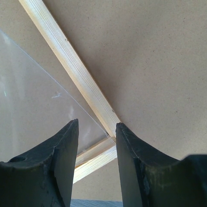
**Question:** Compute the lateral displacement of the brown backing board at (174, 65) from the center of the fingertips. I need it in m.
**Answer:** Close to 0.087 m to the right.

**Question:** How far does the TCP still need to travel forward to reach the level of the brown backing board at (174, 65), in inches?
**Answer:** 3.4 in along the approach axis.

